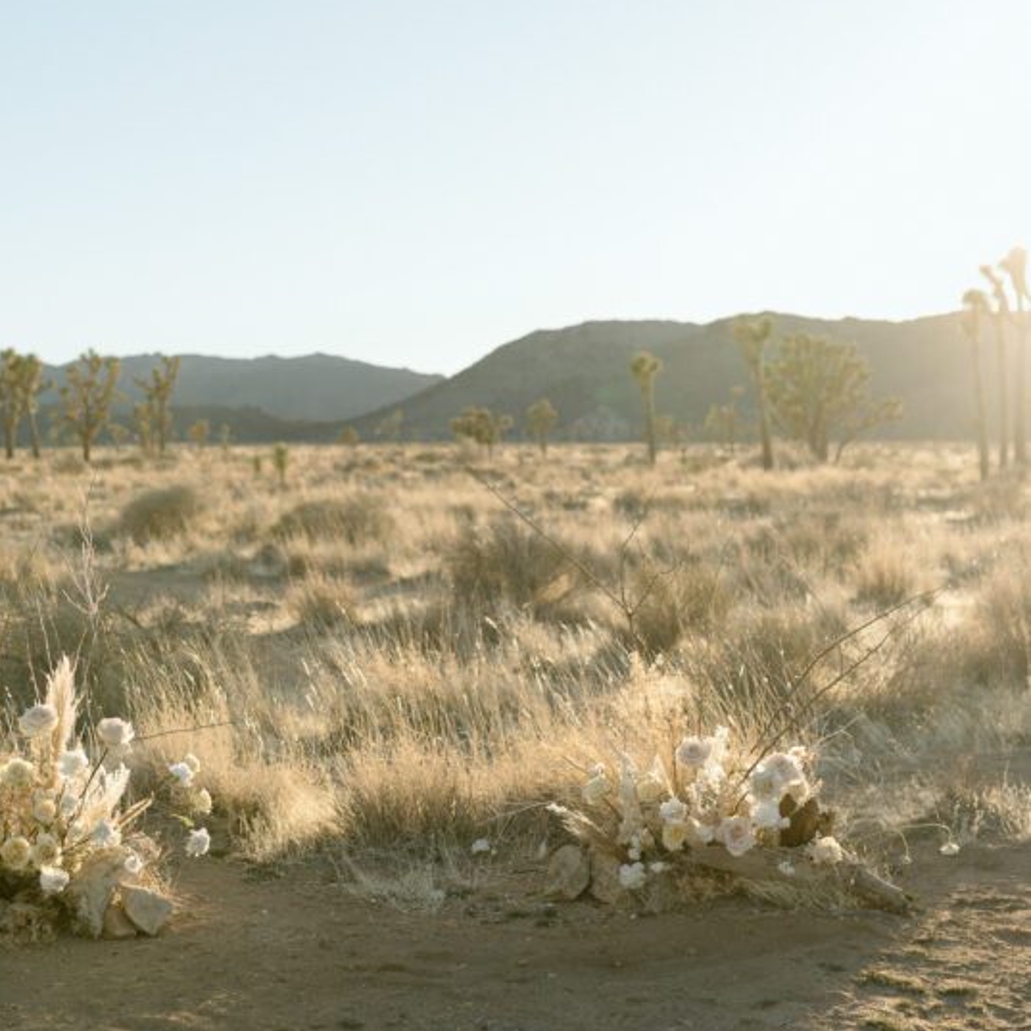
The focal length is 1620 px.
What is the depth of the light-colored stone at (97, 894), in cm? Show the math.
Opposite edges: (105, 850), (83, 936)
Physical size ≈ 30.6 cm
Size in the image = √((105 − 83)² + (936 − 850)²) = 89 px
Distance = focal length × physical size ÷ size in the image = 1620 × 30.6 ÷ 89 = 557.0 cm
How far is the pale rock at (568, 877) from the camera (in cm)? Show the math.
Opposite edges: (568, 846), (568, 902)
Physical size ≈ 20.9 cm
Size in the image = 902 − 846 = 56 px
Distance = focal length × physical size ÷ size in the image = 1620 × 20.9 ÷ 56 = 604.6 cm
